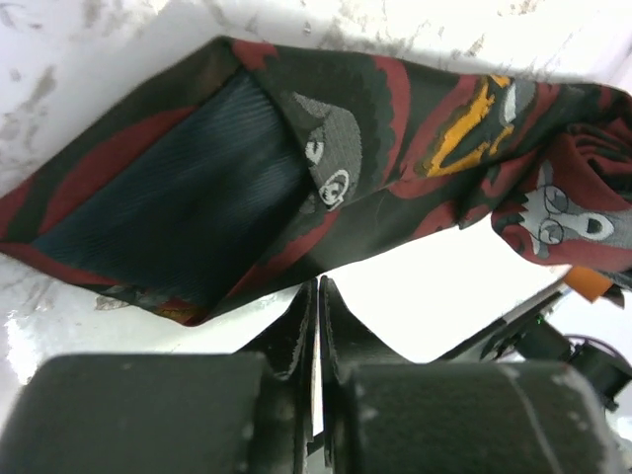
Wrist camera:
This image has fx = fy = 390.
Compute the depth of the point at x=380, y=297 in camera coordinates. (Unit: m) 0.20
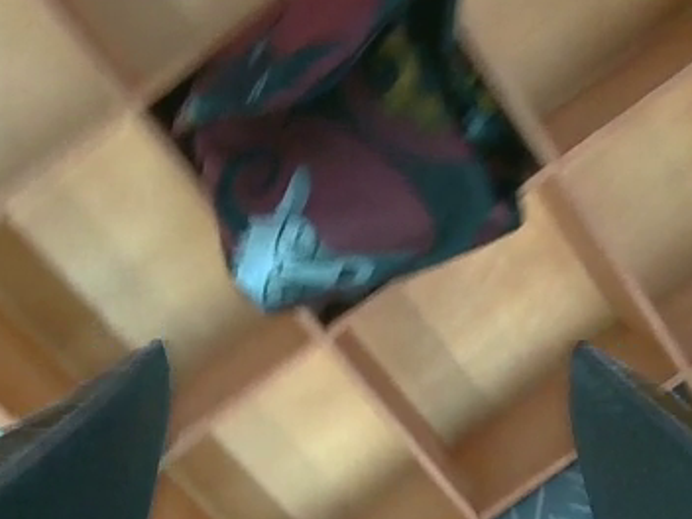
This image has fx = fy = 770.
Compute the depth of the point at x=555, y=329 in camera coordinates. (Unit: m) 0.28
